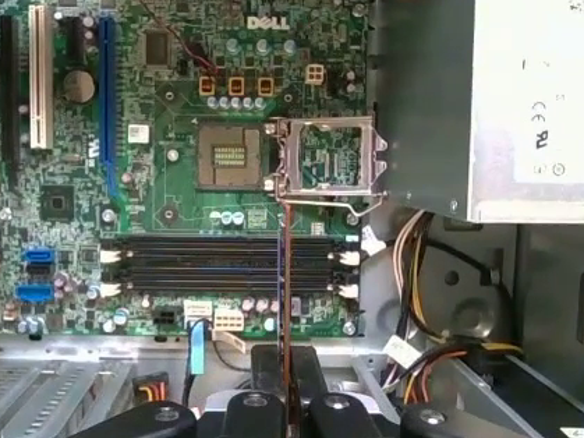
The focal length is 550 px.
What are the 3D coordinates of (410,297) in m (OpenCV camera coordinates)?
(0.078, 0.052, 0.373)

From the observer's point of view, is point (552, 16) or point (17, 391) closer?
point (552, 16)

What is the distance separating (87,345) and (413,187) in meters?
0.238

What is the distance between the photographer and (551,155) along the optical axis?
0.727 feet

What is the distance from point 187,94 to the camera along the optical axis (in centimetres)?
34.4

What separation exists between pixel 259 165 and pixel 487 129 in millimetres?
164

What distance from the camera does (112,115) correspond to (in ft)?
1.093

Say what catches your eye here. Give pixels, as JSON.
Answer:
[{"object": "ram", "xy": [285, 276]}]

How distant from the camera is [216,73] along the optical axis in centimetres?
34.3

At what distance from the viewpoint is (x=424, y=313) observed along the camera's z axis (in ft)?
1.257

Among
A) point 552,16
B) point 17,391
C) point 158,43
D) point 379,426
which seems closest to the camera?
point 379,426

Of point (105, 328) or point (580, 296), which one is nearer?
point (580, 296)

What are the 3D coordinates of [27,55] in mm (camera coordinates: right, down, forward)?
(-166, -103, 331)

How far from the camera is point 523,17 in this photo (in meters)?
0.215

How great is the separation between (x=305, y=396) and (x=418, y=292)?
267 millimetres

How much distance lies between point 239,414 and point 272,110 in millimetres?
263

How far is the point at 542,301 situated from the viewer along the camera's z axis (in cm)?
34.7

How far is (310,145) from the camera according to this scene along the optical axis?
355 millimetres
